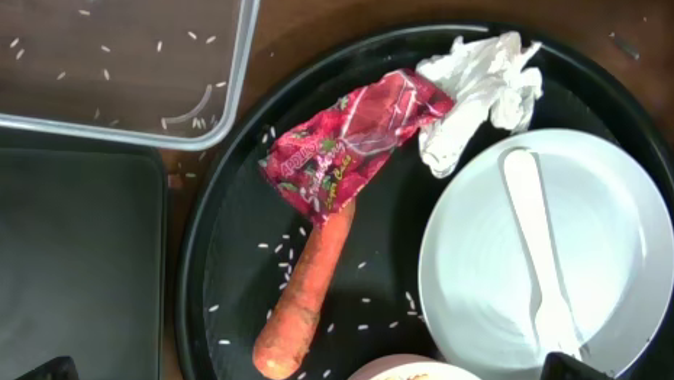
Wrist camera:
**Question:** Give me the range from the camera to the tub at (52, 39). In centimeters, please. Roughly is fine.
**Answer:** 29 cm

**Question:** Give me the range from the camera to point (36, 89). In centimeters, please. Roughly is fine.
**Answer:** 28 cm

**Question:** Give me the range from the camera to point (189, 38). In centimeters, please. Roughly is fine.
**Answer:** 30 cm

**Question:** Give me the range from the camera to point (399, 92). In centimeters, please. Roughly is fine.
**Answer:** 31 cm

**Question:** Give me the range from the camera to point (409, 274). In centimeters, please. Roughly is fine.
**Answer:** 33 cm

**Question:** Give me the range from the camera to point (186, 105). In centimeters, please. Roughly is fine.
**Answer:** 30 cm

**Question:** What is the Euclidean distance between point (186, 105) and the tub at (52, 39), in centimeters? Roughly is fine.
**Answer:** 9 cm

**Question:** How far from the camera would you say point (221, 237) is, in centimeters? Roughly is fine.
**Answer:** 30 cm

